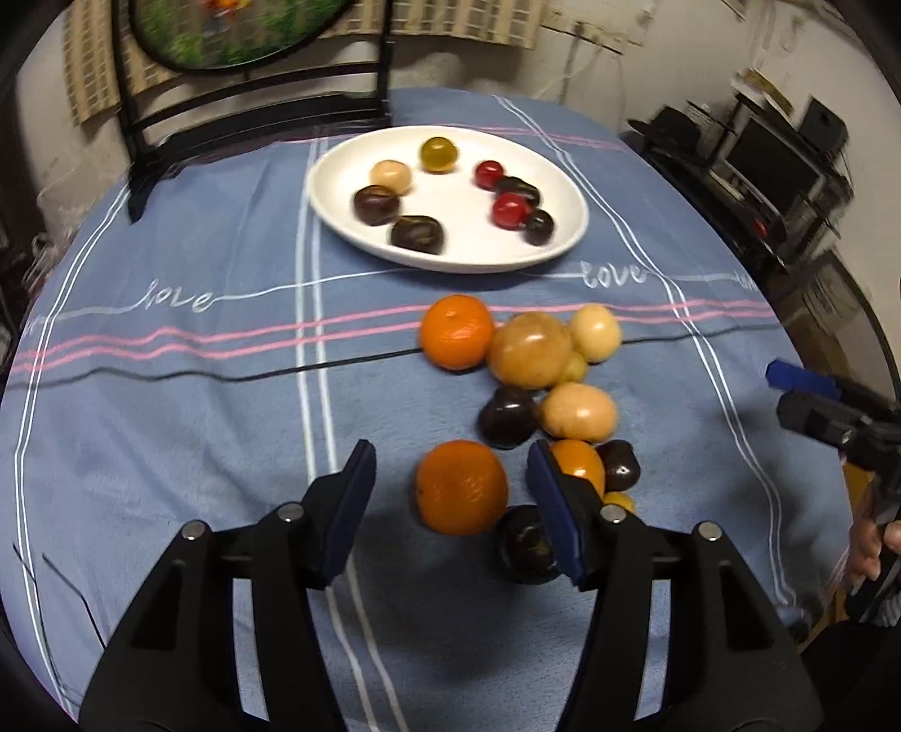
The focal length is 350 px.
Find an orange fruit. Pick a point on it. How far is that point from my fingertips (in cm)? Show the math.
Where the fingertips would meet: pixel (449, 447), depth ≈ 13.1 cm
Orange fruit: pixel (461, 481), depth ≈ 14.1 cm
Ahead = object depth - fingertip depth = 14.1 - 13.1 = 1.0 cm
Right of the fingertips ≈ 0.5 cm
Down from the fingertips ≈ 1.8 cm
Distance = √(ahead² + right² + down²) = √(1.0² + 0.5² + 1.8²) = 2.1 cm
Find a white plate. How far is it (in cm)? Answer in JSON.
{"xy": [451, 199], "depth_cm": 30.6}
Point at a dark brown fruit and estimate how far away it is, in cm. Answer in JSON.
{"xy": [377, 204], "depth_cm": 25.5}
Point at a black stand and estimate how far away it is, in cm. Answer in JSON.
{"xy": [326, 110], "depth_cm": 33.7}
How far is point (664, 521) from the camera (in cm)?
17.0
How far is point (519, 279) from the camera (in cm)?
26.2
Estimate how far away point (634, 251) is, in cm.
30.3
